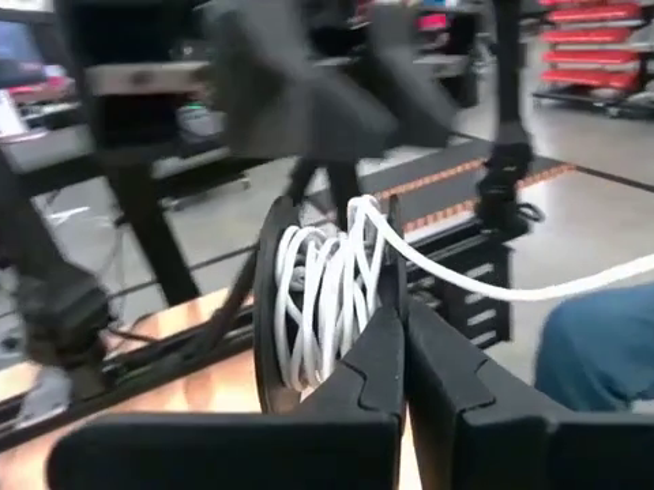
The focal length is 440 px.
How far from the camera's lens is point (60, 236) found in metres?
3.325

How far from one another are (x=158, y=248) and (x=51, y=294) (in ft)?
1.595

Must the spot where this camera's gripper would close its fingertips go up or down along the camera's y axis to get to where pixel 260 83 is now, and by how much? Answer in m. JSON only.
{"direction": "up", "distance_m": 0.079}

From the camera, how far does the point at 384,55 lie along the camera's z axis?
0.172 metres

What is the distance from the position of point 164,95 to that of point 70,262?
1.320 feet

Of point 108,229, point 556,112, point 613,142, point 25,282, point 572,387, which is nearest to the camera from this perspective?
point 25,282

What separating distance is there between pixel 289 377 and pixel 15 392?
0.660 meters

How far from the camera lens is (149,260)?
0.962 meters

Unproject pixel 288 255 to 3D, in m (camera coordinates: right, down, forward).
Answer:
(-0.010, 0.003, 0.119)

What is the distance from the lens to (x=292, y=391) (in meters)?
0.120

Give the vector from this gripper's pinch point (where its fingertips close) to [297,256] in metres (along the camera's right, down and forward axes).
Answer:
(-0.027, -0.017, 0.012)

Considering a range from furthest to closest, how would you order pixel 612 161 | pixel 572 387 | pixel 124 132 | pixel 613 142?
pixel 613 142
pixel 612 161
pixel 572 387
pixel 124 132

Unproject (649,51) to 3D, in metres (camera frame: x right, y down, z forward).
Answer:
(2.410, -1.454, 3.100)

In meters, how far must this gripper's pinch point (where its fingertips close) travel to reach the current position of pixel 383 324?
0.021

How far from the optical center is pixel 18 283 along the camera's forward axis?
1.560ft

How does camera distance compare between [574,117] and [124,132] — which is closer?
[124,132]

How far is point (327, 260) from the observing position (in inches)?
4.56

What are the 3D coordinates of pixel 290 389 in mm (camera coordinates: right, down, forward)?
(-10, 39, 120)

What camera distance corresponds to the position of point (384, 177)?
10.136 ft

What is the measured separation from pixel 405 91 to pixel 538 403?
12.5 cm

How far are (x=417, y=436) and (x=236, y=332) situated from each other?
21.62 inches

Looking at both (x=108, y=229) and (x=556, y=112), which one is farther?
(x=556, y=112)

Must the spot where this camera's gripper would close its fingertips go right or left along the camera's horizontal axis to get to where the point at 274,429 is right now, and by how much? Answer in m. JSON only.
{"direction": "left", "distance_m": 0.023}

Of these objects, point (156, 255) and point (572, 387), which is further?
point (156, 255)

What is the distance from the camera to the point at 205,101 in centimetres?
17.9

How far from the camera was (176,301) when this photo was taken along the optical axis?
100.9cm

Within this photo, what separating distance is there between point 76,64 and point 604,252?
82.95 inches
